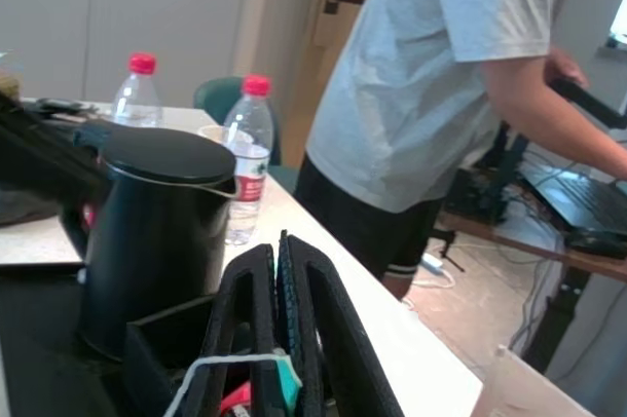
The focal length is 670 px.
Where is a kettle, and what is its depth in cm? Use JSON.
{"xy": [153, 235], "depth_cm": 55.3}
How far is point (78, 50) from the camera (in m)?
2.159
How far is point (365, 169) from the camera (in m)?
1.249
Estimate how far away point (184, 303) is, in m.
0.579
